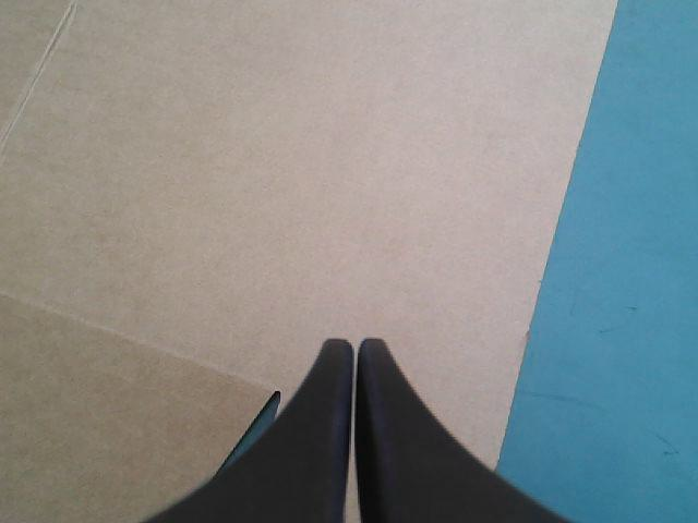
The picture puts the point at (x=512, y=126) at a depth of 10.9 inches.
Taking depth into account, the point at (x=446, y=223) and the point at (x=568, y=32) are 4.9 inches apart.
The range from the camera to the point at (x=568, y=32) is 11.3 inches.
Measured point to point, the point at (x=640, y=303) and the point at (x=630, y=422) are 2.1 inches apart.
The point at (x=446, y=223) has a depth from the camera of 10.4 inches.
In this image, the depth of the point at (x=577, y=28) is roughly 11.3 inches.
